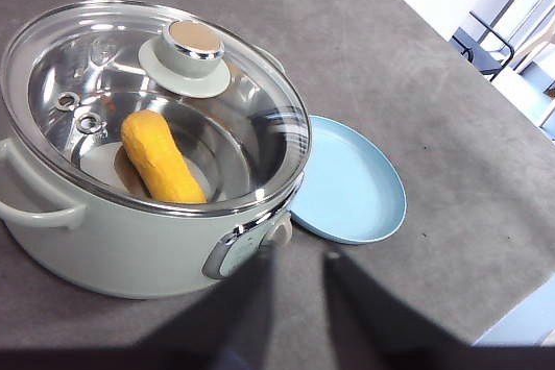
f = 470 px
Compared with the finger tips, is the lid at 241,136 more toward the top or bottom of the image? top
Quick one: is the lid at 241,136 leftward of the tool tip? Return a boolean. true
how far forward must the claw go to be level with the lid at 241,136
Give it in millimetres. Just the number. 344
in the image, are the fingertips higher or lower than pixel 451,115 lower
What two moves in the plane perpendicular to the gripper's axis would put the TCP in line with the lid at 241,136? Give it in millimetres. 58 to the left / 74 down
